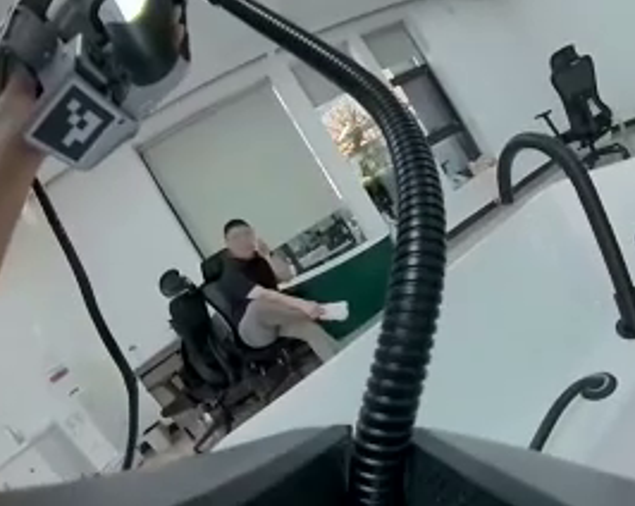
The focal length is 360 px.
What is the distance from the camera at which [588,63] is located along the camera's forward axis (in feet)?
7.734

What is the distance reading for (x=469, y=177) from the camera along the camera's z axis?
4.065 meters

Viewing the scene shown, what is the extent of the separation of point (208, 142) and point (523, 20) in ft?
13.812

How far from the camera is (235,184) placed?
147.37 inches

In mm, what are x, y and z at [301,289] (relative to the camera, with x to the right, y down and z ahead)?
(-131, 304, 2958)

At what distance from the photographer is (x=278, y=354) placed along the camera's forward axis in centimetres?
256.2

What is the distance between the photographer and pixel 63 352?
10.653 ft

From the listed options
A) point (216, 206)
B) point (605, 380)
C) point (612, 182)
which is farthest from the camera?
point (216, 206)

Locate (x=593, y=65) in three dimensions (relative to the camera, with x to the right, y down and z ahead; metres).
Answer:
(2.386, -1.713, 2.391)

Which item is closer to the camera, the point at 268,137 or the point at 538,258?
the point at 538,258

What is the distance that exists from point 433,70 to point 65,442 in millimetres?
5723

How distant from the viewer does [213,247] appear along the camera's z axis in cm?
371.9

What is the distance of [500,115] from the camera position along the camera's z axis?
12.866 feet

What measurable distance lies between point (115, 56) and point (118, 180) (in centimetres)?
370.7

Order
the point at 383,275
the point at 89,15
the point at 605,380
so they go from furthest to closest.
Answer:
the point at 383,275 > the point at 605,380 > the point at 89,15

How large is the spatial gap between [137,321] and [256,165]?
1966mm

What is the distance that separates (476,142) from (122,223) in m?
4.054

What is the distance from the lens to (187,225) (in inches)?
144.92

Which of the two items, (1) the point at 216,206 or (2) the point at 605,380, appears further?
(1) the point at 216,206

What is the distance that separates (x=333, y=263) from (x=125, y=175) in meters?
2.252

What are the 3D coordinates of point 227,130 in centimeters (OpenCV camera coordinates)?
(-96.9, -129.5, 372.2)

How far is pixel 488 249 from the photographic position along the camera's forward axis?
3.492 feet
